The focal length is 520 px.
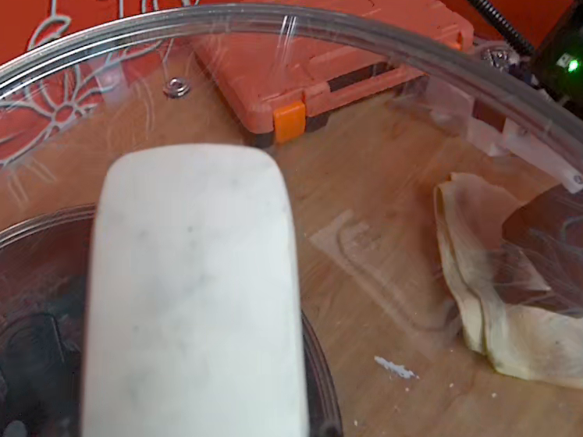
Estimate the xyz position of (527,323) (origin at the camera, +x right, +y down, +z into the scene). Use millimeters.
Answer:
(149, 61, 391)

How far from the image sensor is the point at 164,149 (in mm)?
111

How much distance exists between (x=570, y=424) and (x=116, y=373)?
39.3cm

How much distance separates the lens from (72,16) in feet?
1.738

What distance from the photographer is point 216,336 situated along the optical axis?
9.3cm

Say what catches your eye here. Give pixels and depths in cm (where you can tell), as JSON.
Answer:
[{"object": "long cream handle", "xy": [193, 310], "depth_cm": 9.5}, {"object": "cloth", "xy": [566, 340]}]

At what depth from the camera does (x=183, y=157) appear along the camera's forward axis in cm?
11.0

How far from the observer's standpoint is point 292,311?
99 mm

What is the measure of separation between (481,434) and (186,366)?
1.182 ft

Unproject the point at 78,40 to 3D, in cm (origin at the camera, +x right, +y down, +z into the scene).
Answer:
(-8.6, -6.8, 19.5)

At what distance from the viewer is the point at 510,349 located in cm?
40.2

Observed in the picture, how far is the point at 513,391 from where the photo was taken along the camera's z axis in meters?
0.418

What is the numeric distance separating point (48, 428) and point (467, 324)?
361 millimetres

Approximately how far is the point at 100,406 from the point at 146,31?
0.554ft

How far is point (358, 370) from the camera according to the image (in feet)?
1.399
